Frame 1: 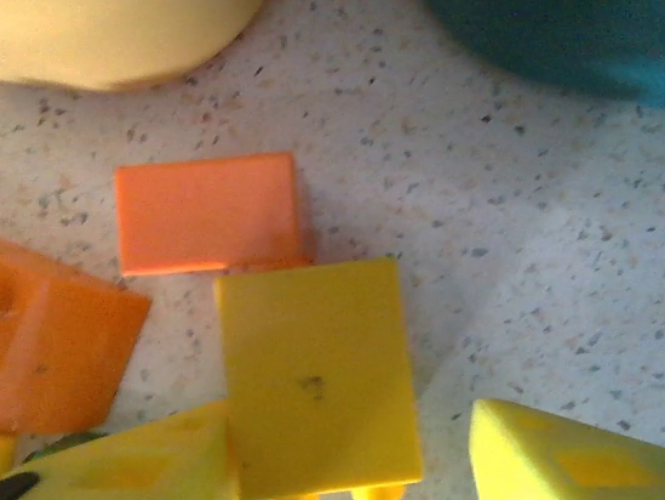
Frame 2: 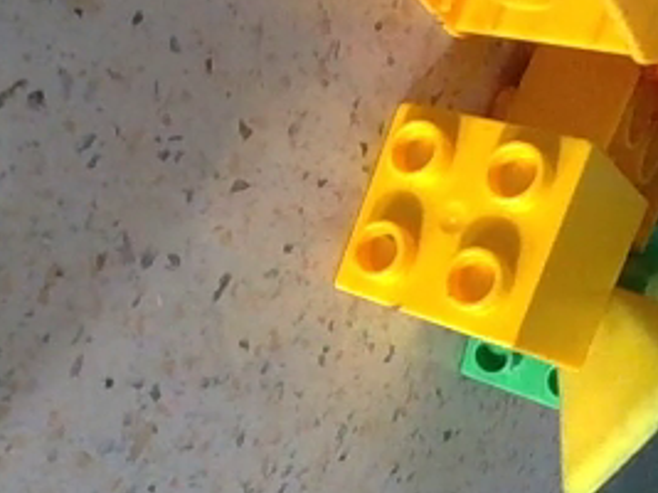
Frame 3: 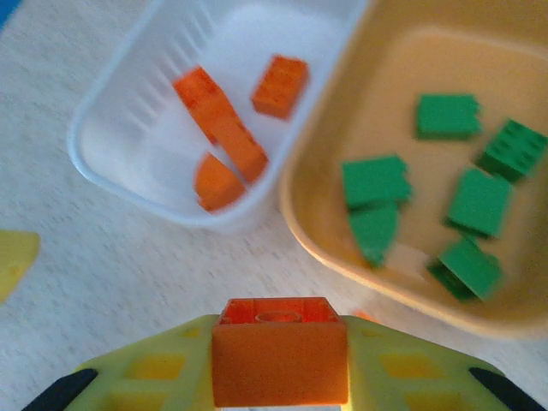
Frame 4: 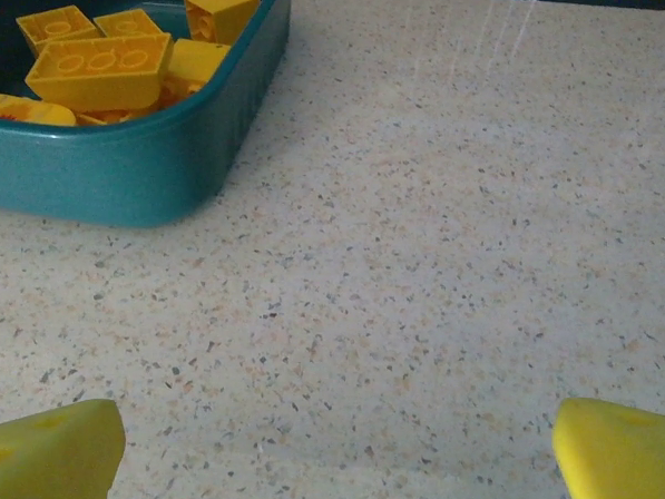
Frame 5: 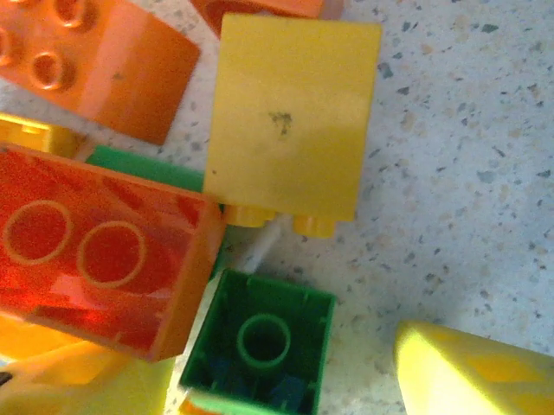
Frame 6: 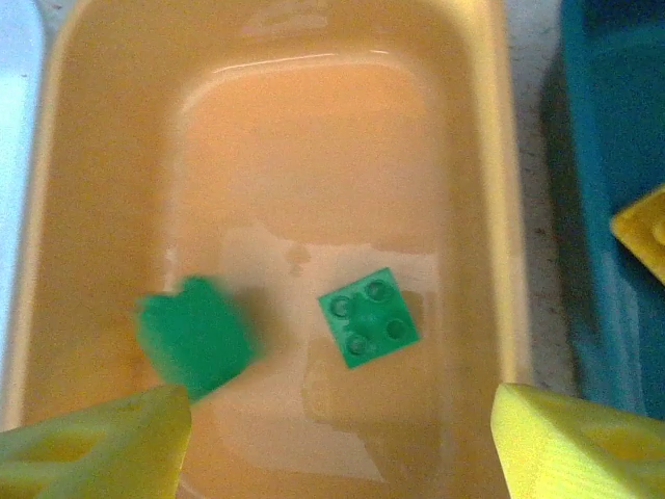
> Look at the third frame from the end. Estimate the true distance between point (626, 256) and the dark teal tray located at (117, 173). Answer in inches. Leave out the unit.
9.2
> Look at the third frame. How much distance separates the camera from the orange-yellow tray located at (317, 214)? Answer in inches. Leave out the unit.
9.7
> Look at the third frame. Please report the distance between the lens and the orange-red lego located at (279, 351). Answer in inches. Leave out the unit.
2.9
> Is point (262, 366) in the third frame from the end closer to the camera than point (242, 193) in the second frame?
nope
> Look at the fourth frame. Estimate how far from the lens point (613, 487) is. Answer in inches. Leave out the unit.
2.9
